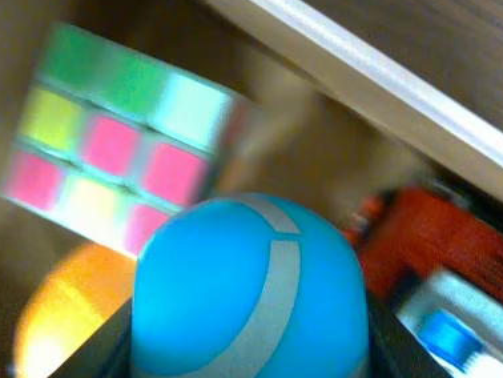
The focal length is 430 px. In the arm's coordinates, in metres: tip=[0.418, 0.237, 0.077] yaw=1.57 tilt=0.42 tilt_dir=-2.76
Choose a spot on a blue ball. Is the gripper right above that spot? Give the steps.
Blue ball: pixel (250, 314)
Spot straight below the gripper: (236, 316)
Error right in the picture ≈ 0.007 m
Error up in the picture ≈ 0.010 m
Picture right, in the arm's axes = (cos(yaw), sin(yaw)) = (cos(1.57), sin(1.57)) = (0.001, 1.000)
Picture up, in the arm's axes = (-sin(yaw), cos(yaw)) = (-1.000, 0.001)
Move = error right × picture right + error up × picture up = 0.007 × (0.001, 1.000) + 0.010 × (-1.000, 0.001) = (-0.010, 0.007) m
Target = tip + move = (0.418, 0.237) + (-0.010, 0.007) = (0.408, 0.244) m
Length of the move = √((-0.010)² + 0.007²) = 0.012 m
Lined up (within 0.02 m)? 0.012 < 0.02, so yes
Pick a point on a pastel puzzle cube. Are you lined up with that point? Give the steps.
Pastel puzzle cube: pixel (129, 127)
Spot straight below the gripper: (236, 316)
Error right in the picture ≈ -0.036 m
Error up in the picture ≈ 0.042 m
Picture right, in the arm's axes = (cos(yaw), sin(yaw)) = (cos(1.57), sin(1.57)) = (0.001, 1.000)
Picture up, in the arm's axes = (-sin(yaw), cos(yaw)) = (-1.000, 0.001)
Move = error right × picture right + error up × picture up = -0.036 × (0.001, 1.000) + 0.042 × (-1.000, 0.001) = (-0.042, -0.036) m
Target = tip + move = (0.418, 0.237) + (-0.042, -0.036) = (0.376, 0.201) m
Length of the move = √((-0.042)² + (-0.036)²) = 0.055 m
Lined up (within 0.02 m)? 0.055 ≥ 0.02, so no
